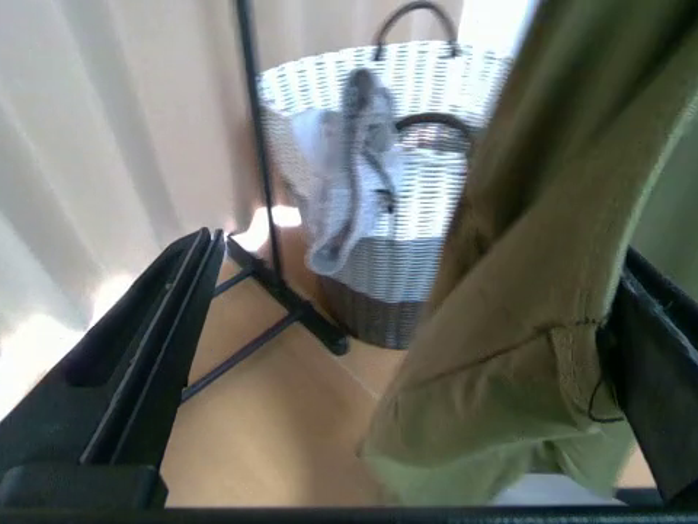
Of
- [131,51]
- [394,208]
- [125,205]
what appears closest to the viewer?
[394,208]

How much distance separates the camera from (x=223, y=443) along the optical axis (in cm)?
81.1

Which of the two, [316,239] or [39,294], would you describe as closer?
[316,239]

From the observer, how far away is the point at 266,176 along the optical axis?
31.60 inches

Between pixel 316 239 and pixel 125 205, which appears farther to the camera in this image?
pixel 125 205

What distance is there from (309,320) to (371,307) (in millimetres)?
169

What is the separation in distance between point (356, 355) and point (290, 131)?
0.468 meters

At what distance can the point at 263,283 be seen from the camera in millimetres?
1026

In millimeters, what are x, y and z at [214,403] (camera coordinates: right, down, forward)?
(-242, 252, 856)

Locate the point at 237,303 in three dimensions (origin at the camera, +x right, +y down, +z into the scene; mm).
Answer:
(-235, 85, 1005)

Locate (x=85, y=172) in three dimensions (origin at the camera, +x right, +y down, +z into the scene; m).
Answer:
(-0.421, -0.143, 0.762)

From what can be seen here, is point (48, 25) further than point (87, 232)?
No

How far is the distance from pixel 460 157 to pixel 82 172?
0.585 m

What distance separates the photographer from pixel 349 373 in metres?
0.908

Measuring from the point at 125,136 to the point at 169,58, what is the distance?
143 mm

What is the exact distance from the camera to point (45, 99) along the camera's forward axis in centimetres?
66.8

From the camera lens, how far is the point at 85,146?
2.415ft

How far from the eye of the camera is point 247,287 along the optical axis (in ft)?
3.383

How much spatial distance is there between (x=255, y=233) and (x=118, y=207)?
33.2 cm

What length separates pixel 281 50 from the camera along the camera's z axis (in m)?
0.905

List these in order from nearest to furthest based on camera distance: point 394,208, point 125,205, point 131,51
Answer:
point 394,208 < point 131,51 < point 125,205

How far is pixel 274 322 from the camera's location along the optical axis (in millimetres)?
975

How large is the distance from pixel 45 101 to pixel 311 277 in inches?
21.77
